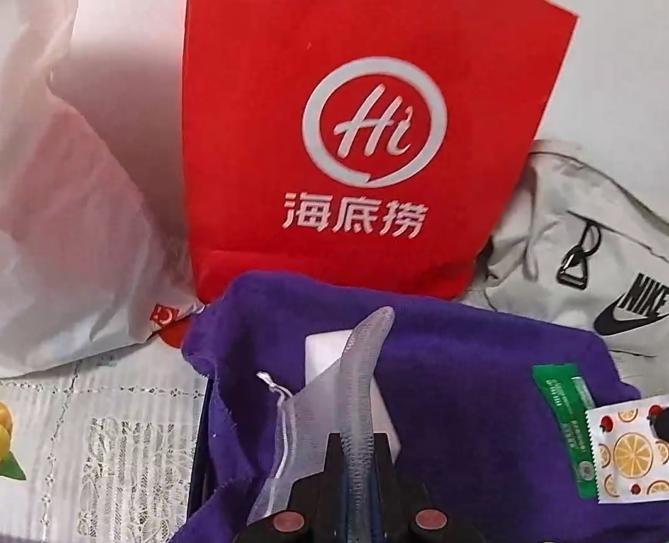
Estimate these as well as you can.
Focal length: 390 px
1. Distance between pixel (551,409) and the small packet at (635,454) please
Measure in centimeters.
Looks like 11.2 cm.
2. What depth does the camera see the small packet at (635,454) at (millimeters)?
The small packet at (635,454) sits about 155 mm away.
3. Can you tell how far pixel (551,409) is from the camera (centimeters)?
That's 26.6 cm.
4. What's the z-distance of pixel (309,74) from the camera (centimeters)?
19.6 cm or so.
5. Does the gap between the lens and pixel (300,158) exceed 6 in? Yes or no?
yes
